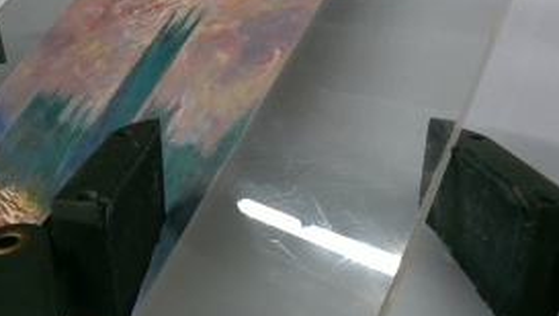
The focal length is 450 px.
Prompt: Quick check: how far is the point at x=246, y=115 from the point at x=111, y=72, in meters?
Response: Looks like 0.066 meters.

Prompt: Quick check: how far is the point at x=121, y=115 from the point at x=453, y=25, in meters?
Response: Looks like 0.105 meters.

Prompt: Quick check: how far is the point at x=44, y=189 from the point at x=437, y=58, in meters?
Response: Looks like 0.115 meters.

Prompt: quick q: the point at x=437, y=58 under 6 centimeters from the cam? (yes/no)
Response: No

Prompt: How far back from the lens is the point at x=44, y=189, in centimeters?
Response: 11.9 centimeters, roughly.

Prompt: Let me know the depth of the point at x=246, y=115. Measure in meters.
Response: The camera is 0.109 meters from the point at x=246, y=115.

